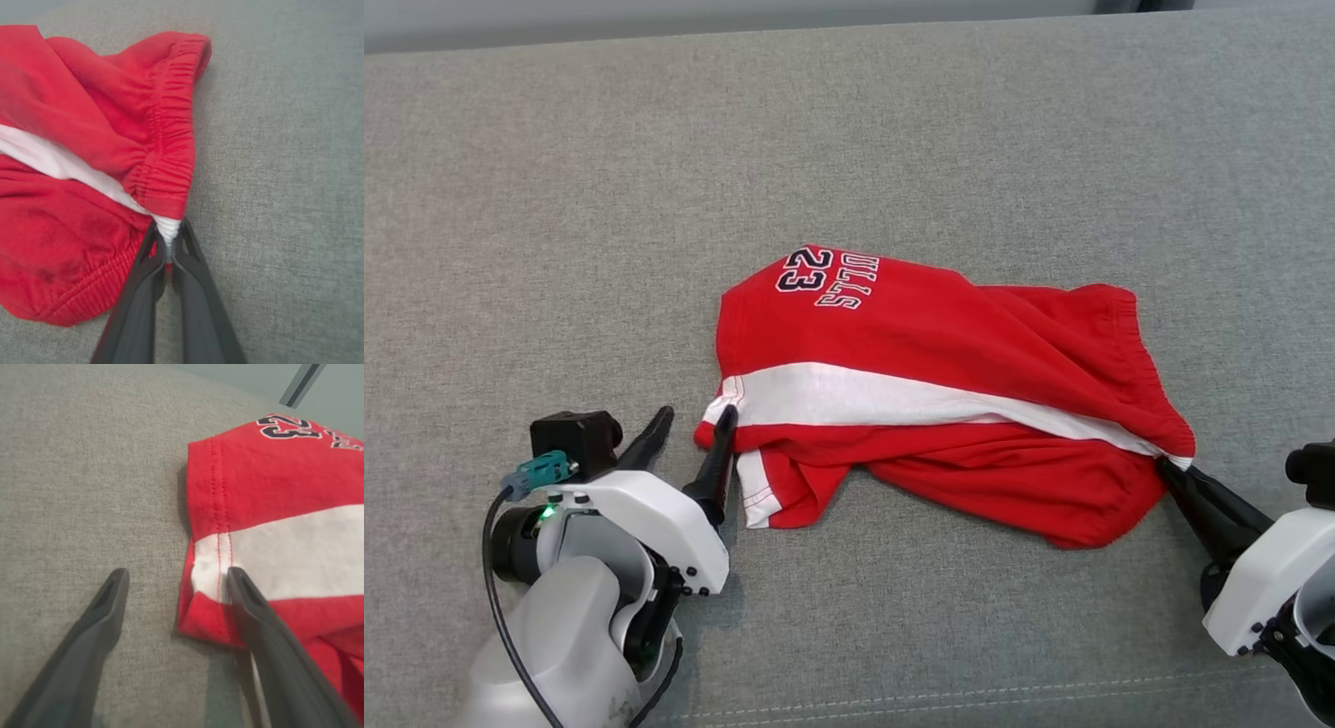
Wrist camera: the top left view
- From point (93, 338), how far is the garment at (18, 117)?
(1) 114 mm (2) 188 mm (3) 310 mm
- (1)
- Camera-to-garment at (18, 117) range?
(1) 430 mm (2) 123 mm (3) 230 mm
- (2)
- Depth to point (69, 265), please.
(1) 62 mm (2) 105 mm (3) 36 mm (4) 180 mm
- (2)
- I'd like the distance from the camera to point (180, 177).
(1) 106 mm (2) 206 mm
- (1)
